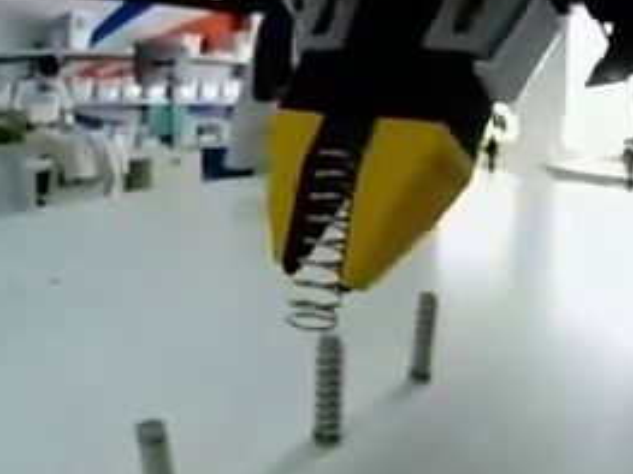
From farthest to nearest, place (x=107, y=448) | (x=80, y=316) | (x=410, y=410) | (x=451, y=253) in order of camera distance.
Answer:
(x=451, y=253)
(x=80, y=316)
(x=410, y=410)
(x=107, y=448)

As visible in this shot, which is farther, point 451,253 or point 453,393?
point 451,253

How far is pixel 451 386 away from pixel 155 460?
0.677ft

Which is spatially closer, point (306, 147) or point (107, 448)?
point (306, 147)

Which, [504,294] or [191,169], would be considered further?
[191,169]

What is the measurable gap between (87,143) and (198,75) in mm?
2474

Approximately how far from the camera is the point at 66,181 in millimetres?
2804

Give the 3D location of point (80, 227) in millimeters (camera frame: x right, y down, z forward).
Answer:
(-421, -25, 837)

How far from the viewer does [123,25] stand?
15.610ft

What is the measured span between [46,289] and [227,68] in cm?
524.8

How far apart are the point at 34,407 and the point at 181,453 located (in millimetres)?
112

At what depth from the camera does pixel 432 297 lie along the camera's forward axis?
1.002 ft

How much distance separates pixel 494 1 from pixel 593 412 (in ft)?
0.831

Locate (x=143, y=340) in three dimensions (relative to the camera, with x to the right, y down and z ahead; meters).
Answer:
(-0.136, 0.078, 0.374)

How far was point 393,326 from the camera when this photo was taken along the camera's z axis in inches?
15.99

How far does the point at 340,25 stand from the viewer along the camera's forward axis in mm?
151

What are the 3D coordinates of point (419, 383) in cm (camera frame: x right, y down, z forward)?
(6.6, 9.4, 31.1)

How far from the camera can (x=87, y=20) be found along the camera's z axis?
4.483 m

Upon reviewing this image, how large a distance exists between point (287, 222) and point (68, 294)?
0.417 metres

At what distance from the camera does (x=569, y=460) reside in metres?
0.220

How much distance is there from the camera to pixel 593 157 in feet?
12.240

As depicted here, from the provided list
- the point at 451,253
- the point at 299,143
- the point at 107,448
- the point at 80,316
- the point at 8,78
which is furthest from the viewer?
the point at 8,78

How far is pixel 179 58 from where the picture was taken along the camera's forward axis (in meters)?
4.500
